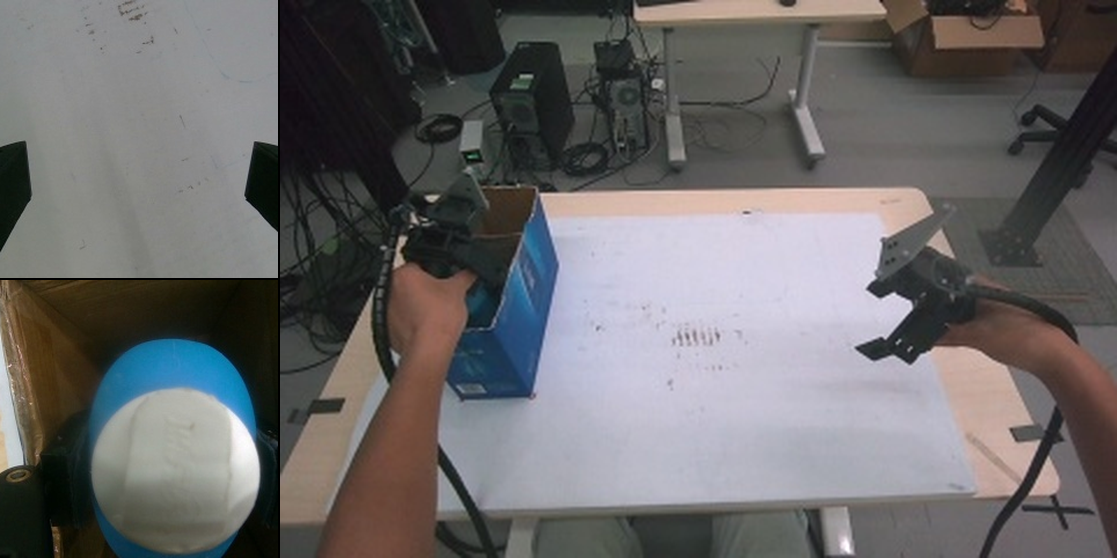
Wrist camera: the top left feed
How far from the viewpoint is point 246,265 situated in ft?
0.807

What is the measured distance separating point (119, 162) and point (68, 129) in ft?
0.202

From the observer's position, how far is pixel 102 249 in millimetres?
231

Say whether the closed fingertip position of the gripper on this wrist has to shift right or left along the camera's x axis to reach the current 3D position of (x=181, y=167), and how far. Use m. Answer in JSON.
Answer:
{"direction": "right", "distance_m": 0.044}

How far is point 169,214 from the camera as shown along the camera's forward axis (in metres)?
0.246

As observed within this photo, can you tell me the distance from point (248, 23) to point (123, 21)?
0.147m

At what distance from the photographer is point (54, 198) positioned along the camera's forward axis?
0.234 m

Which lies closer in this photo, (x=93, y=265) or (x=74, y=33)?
(x=93, y=265)

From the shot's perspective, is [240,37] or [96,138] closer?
[96,138]

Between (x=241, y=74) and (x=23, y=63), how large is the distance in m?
0.238

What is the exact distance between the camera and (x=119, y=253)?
23.2 cm

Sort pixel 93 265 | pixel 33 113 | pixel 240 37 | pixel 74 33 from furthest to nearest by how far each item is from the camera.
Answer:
1. pixel 240 37
2. pixel 74 33
3. pixel 33 113
4. pixel 93 265

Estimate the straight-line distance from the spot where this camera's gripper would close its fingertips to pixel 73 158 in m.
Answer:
0.146

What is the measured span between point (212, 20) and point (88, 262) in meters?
0.293

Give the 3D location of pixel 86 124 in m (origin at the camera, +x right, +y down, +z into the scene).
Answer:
(-0.054, -0.015, 0.253)

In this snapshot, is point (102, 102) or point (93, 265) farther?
point (102, 102)

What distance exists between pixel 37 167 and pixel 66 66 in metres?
0.111

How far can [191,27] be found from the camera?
0.295m

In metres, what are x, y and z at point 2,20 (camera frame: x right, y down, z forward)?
(-0.151, -0.132, 0.265)

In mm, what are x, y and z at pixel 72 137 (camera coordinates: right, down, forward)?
(-67, -2, 249)

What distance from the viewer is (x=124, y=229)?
9.34 inches

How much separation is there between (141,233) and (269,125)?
0.175m

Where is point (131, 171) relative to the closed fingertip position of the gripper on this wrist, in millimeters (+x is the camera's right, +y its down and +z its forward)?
(-6, 26, 137)

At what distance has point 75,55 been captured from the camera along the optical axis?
26.8cm

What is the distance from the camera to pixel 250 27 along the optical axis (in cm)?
30.6

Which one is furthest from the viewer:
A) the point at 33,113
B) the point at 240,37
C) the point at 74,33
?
the point at 240,37

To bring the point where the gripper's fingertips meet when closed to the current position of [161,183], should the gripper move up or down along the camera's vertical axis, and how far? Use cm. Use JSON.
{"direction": "down", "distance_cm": 3.8}
